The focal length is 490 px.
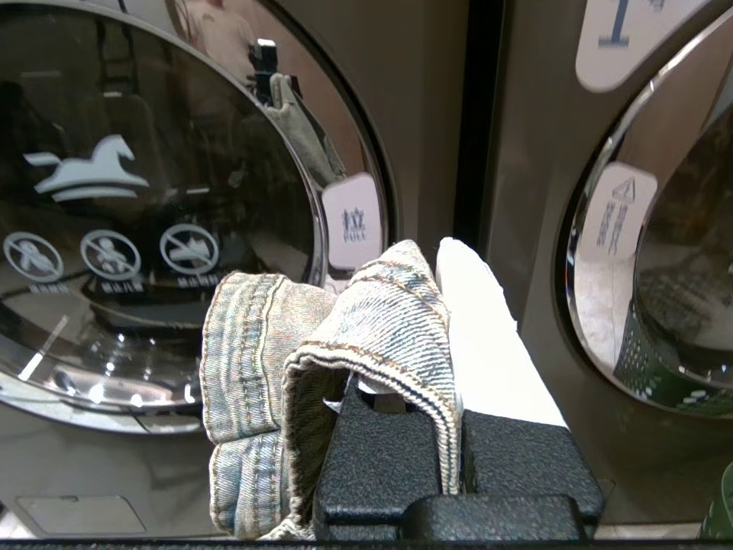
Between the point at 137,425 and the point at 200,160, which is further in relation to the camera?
the point at 137,425

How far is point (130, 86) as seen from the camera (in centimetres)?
39.9

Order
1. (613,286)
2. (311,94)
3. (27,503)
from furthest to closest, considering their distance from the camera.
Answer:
(27,503) > (613,286) > (311,94)

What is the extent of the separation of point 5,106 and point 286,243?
9.74 inches

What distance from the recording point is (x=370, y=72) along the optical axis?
391mm

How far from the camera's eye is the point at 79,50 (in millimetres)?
382

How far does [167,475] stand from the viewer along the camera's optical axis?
0.69m

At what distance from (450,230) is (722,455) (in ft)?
1.68

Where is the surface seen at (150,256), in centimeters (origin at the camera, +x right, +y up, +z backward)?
(-20.8, 1.8, -48.8)

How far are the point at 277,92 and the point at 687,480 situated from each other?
75.0 centimetres

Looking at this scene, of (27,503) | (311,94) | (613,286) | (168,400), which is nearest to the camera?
(311,94)

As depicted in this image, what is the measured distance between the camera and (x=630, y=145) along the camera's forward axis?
402 millimetres

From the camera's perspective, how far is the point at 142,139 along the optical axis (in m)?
0.42

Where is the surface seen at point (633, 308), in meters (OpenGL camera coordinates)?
(0.274, -0.035, -0.498)

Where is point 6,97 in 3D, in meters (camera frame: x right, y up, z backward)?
(-0.284, 0.140, -0.401)

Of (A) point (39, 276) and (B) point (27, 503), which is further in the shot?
(B) point (27, 503)

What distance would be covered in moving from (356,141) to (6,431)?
56.4cm

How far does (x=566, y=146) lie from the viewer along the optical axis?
0.41 m

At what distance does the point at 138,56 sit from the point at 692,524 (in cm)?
97.1

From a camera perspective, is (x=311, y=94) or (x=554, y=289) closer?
(x=311, y=94)

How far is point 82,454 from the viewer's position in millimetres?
652

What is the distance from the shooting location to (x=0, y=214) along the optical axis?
0.46 meters

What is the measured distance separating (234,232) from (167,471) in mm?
393
